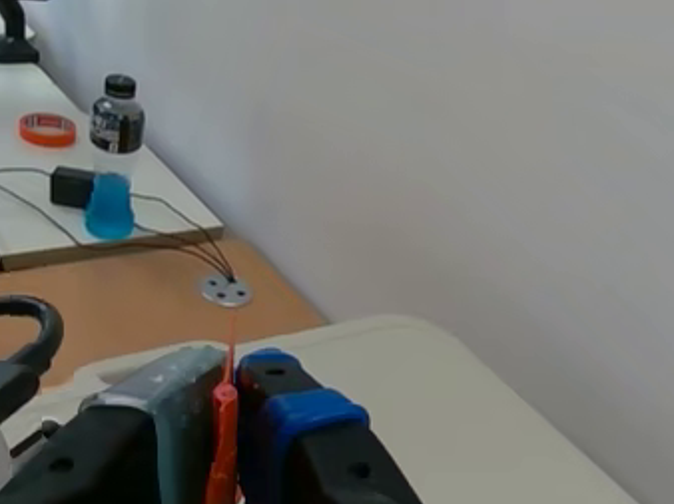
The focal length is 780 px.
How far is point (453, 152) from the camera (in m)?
0.854
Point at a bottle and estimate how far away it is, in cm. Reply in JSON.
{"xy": [118, 122], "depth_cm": 102.1}
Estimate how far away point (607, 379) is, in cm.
76.1
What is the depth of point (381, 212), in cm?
96.9
